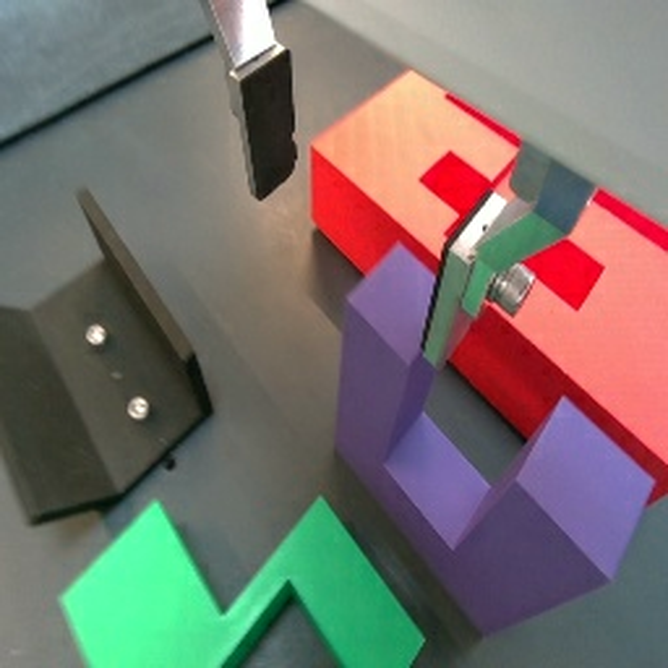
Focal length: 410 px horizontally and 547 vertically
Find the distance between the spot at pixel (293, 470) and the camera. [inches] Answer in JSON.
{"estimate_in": 8.6}
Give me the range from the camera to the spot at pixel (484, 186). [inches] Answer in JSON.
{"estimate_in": 10.2}
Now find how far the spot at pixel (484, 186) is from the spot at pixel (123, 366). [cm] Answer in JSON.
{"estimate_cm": 23.6}
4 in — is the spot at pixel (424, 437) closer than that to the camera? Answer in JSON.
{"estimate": false}
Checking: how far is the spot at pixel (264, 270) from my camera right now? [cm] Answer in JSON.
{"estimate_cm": 28.0}
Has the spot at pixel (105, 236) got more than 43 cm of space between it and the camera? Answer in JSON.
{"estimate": false}
